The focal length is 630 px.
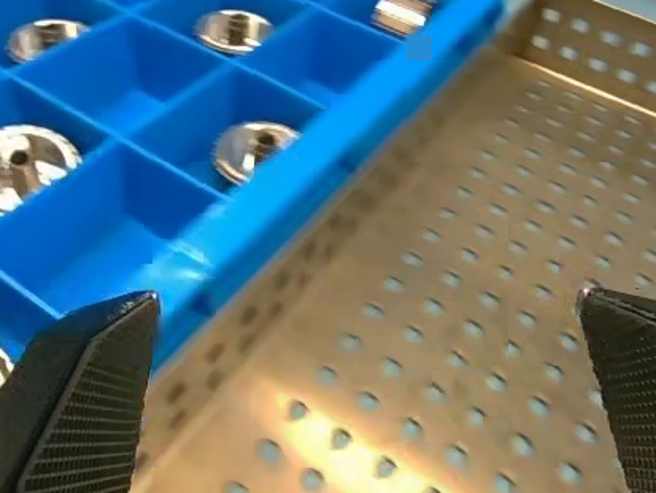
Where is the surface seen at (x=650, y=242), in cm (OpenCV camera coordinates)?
(13.6, -0.2, 27.0)

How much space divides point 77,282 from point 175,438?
0.07 metres

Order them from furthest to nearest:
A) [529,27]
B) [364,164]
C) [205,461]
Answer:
1. [529,27]
2. [364,164]
3. [205,461]

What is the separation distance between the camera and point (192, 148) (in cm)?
24.0

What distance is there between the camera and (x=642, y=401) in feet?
0.29

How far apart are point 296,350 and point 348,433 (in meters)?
0.03

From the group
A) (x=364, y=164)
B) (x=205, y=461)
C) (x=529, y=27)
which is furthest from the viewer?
(x=529, y=27)

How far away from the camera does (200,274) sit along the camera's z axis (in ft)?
0.52

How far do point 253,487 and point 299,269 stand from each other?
0.229 feet

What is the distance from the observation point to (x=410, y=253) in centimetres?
24.3

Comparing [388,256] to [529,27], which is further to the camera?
[529,27]

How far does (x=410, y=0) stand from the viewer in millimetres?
291

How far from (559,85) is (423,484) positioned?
232 mm

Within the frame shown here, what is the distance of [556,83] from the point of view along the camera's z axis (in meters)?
0.33

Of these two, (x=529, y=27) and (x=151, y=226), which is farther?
(x=529, y=27)

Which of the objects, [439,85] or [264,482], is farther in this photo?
[439,85]

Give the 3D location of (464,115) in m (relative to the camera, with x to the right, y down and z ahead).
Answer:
(0.064, -0.062, 0.299)

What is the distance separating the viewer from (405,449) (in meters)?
0.19

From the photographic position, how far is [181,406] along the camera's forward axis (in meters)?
0.17

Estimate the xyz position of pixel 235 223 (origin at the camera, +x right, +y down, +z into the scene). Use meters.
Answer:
(-0.025, -0.006, 0.171)

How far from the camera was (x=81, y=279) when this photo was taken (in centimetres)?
21.2

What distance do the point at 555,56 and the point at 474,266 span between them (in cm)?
15.3

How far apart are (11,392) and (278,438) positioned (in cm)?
12.8
